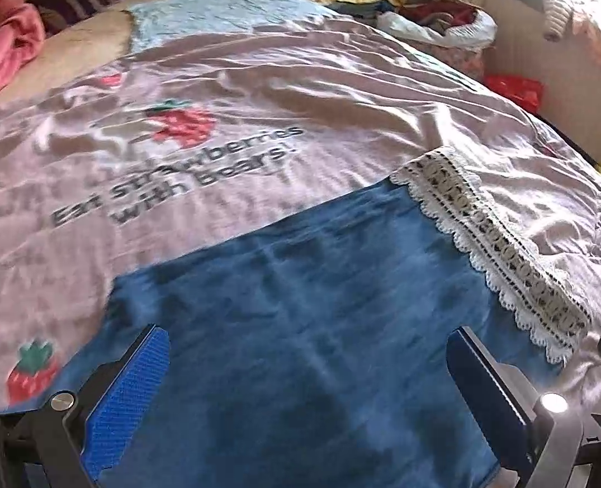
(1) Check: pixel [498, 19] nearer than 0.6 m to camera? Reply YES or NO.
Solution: NO
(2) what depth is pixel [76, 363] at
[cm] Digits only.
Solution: 16.4
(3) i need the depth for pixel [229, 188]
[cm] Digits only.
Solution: 28.3
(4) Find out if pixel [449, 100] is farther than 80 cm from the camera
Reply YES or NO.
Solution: NO
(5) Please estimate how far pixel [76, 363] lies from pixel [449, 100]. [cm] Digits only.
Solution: 48.0
